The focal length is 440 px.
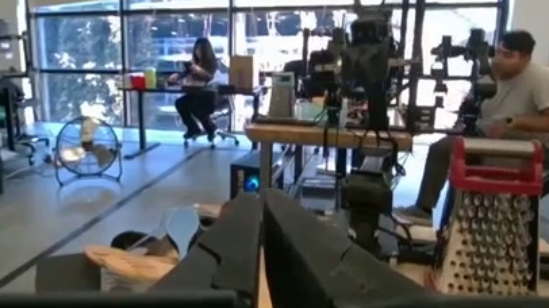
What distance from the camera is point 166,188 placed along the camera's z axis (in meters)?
3.800

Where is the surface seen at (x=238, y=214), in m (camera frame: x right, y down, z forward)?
(-0.008, 0.012, 0.089)

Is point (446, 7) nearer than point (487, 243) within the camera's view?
No

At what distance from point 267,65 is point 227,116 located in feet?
2.473

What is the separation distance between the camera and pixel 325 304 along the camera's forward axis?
0.064 metres

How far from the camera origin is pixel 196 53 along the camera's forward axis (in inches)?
183.13

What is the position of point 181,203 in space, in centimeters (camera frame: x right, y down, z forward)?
(-74.6, 39.3, 345.5)

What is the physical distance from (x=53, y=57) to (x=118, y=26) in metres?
0.982

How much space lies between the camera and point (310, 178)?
3465mm

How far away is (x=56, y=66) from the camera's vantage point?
5.273m

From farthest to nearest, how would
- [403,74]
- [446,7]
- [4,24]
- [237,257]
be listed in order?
1. [446,7]
2. [4,24]
3. [403,74]
4. [237,257]

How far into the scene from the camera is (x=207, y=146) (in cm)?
515.2

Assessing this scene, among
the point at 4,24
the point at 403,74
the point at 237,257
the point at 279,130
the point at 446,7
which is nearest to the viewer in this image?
the point at 237,257

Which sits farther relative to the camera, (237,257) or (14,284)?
(14,284)

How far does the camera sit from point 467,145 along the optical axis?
684mm

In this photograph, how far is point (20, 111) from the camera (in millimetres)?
4492

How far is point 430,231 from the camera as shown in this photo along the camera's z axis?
0.960m

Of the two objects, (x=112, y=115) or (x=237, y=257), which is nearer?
(x=237, y=257)

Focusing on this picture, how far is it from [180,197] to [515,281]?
3136 mm

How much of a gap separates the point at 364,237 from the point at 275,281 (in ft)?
2.579

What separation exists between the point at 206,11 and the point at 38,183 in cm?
267.7

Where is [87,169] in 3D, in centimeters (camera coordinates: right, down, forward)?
(-178.3, 15.1, 399.3)

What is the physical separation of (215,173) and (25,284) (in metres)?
2.241
